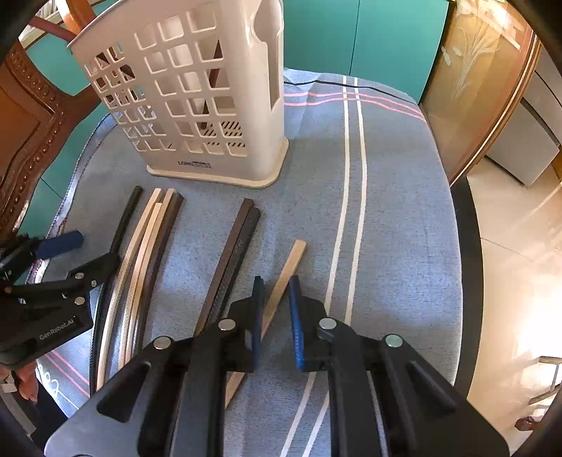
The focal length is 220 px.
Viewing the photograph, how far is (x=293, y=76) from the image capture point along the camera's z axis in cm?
21.5

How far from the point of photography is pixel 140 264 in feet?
0.447

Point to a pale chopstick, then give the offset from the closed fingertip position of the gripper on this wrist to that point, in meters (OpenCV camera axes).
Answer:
(286, 271), offset (0.004, -0.010, 0.000)

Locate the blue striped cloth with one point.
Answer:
(386, 211)

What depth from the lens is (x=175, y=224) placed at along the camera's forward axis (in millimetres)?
154

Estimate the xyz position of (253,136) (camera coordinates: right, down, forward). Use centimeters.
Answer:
(-1.5, -5.5, 12.1)

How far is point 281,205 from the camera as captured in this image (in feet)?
0.502

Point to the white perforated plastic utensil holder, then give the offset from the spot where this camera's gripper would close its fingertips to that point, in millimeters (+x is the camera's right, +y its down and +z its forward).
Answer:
(197, 105), offset (-49, -109, -23)

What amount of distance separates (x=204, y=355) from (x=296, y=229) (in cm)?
10.0

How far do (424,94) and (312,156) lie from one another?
4.025 feet

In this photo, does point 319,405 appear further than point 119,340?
No

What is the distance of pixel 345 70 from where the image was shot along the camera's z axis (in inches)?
34.93

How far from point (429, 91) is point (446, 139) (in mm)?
394

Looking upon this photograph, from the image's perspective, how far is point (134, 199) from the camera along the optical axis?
163mm

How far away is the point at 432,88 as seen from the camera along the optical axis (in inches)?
28.57

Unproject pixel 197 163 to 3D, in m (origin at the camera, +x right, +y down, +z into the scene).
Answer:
(-0.063, -0.051, 0.156)

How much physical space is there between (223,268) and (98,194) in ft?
0.555

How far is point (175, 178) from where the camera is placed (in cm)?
17.4

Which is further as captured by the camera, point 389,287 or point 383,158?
point 383,158

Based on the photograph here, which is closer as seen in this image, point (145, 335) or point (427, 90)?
point (145, 335)
